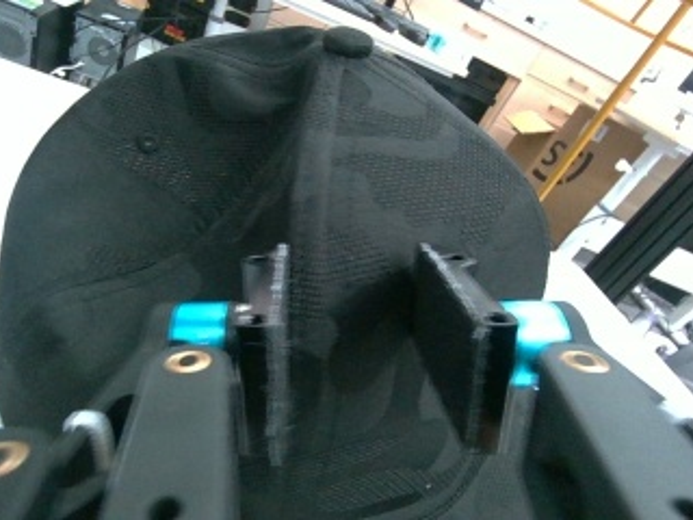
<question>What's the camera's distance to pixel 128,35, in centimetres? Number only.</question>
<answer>135.0</answer>
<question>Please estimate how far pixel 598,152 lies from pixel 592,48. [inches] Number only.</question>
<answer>35.1</answer>
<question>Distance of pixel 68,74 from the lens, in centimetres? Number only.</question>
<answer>130.7</answer>
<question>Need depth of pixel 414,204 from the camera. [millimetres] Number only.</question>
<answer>119</answer>
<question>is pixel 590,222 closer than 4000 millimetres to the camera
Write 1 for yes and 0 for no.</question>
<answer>1</answer>
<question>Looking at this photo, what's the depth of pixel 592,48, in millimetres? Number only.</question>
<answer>2666</answer>
